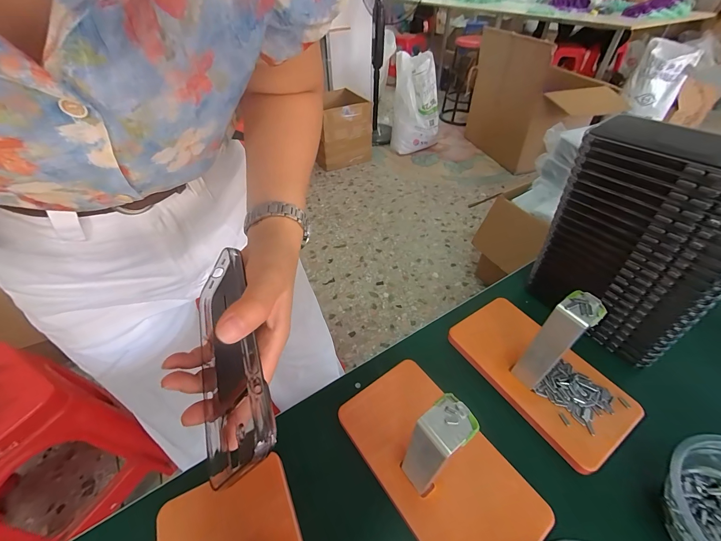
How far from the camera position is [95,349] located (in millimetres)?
412

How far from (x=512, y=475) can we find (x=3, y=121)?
41.5cm

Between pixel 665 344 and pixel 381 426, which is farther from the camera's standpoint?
pixel 665 344

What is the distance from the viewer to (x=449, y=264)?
1539mm

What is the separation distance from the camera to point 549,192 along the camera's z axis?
1167mm

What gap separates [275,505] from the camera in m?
0.26

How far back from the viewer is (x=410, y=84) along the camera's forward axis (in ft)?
7.12

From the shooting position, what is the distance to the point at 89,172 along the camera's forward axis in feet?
0.67

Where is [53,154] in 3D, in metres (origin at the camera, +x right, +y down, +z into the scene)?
(-0.180, -0.068, 0.184)

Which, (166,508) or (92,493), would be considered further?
(92,493)

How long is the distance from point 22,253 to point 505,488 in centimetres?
51.8

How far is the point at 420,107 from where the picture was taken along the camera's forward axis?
2.26 meters

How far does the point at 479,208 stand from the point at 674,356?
61.31 inches

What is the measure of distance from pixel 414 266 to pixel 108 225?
1319mm

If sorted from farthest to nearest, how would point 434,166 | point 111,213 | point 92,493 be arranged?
point 434,166
point 92,493
point 111,213

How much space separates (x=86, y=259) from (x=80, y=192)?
15.4 cm

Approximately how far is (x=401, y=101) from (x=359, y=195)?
2.702 ft

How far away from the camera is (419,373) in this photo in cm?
33.6

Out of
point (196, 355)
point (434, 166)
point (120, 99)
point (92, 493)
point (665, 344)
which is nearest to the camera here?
point (120, 99)

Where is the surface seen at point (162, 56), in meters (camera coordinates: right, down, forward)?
(-0.110, -0.119, 0.174)

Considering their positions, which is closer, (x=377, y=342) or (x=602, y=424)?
(x=602, y=424)

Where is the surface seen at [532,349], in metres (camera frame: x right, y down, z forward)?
(0.168, 0.077, 0.305)

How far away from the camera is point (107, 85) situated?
171mm
